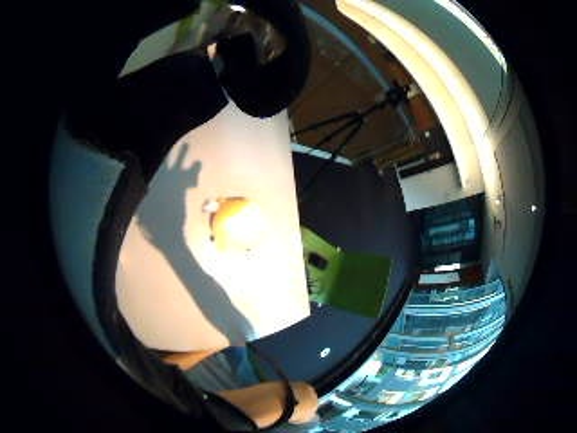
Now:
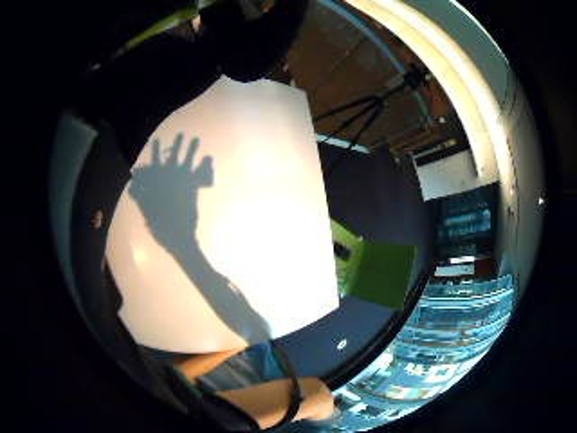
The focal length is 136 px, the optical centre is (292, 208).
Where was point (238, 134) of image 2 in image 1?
[219, 148]
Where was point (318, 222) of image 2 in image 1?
[289, 233]
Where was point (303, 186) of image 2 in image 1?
[277, 199]
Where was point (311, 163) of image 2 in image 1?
[286, 175]
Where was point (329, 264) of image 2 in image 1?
[299, 272]
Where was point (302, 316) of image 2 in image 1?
[273, 320]
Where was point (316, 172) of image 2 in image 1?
[289, 183]
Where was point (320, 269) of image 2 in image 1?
[290, 276]
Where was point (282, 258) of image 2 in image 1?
[253, 265]
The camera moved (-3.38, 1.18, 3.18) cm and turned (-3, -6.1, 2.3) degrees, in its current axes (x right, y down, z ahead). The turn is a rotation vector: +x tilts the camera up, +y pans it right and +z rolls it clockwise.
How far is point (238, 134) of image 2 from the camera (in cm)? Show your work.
Match in image 1: (219, 148)
Lens distortion: too large to triangulate
Depth by eye ≈ 28.1 cm
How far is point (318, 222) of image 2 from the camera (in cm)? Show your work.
Match in image 1: (289, 233)
Lens distortion: small
Corrected for the turn = (289, 233) rotated by (3, 6.1, -2.3) degrees = (304, 226)
Shift in x = 304 − 318 = -14 px
Pixels from centre = 304 − 292 = 12 px
Depth = (focal length × move right − pixels from centre × move ahead) ÷ shift = (136 × (-3.38) − 12 × 3.18) ÷ (-14) = (-459.68 − 38.16) ÷ (-14) = -497.84 ÷ (-14) = 35.6 cm
